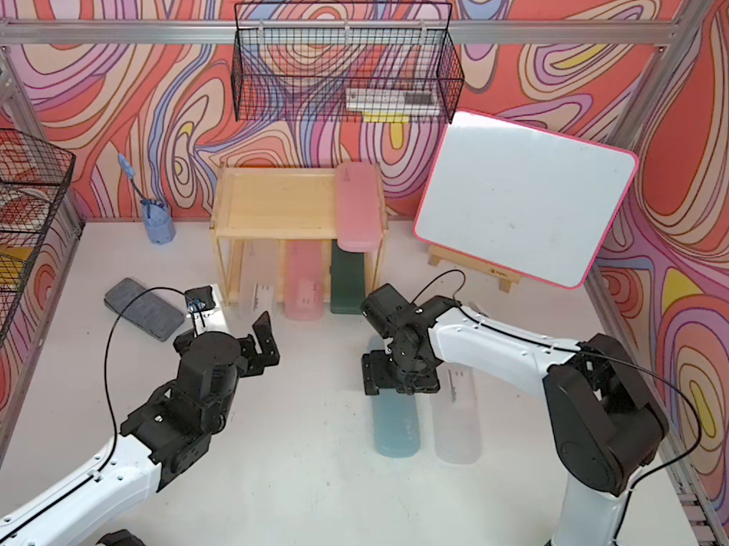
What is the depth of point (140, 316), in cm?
102.3
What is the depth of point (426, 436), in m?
0.900
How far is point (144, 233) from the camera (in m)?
1.189
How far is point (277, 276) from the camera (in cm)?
108.2
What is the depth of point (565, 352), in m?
0.534
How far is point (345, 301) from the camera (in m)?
1.029
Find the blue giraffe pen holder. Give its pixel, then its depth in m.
(160, 226), 1.147 m
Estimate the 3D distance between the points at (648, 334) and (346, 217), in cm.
63.7
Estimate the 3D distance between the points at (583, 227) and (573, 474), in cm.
59.6
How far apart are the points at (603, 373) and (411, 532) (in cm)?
43.5
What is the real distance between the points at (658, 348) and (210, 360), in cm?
88.7
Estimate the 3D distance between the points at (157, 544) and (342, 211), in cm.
63.8
